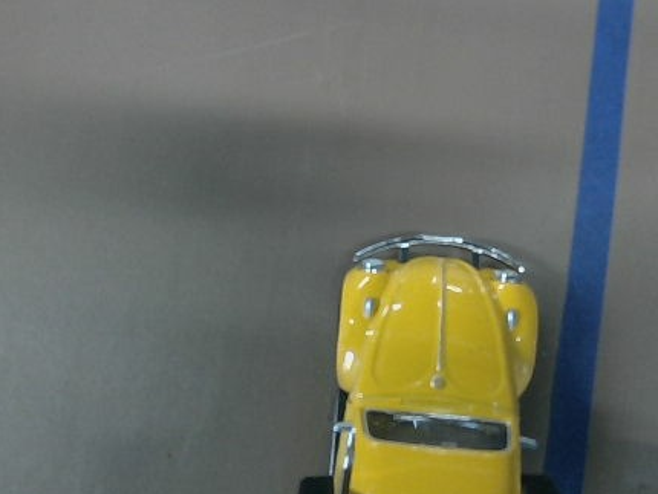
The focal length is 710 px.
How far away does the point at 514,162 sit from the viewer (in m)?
0.198

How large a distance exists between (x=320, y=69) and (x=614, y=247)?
0.318 ft

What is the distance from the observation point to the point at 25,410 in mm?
195

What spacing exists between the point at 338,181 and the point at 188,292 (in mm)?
52

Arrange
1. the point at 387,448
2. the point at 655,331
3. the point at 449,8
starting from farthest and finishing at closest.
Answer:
the point at 449,8, the point at 655,331, the point at 387,448

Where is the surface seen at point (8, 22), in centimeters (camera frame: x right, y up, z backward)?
(-9.4, 6.6, -21.6)

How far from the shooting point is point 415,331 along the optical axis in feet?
0.487

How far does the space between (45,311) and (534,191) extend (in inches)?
5.49

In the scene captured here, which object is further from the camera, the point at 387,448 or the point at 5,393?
the point at 5,393

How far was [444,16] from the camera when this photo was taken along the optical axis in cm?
20.7

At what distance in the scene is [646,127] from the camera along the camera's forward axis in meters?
0.197

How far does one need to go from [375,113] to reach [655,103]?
0.080 metres

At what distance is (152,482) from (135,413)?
1.9 cm

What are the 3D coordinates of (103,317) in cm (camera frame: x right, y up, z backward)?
(-6.2, -1.9, -19.8)

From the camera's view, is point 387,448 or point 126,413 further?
point 126,413

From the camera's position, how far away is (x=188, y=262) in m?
0.199

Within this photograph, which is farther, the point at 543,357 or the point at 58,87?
the point at 58,87

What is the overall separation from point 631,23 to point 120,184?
15.3cm

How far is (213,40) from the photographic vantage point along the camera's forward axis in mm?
211

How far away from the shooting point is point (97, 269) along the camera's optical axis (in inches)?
7.91

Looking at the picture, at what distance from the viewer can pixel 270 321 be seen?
0.195 metres

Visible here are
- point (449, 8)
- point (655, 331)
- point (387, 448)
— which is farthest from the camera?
point (449, 8)

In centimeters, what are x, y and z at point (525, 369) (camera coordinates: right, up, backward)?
(4.4, -2.7, -15.5)
